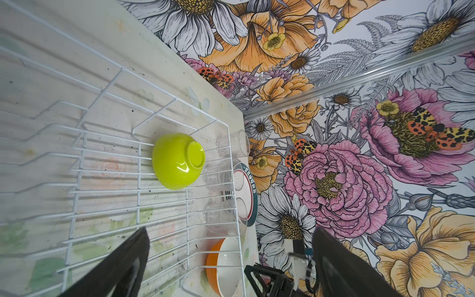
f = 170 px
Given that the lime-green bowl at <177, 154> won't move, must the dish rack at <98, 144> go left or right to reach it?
right
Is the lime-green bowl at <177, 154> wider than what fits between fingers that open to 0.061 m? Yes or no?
yes
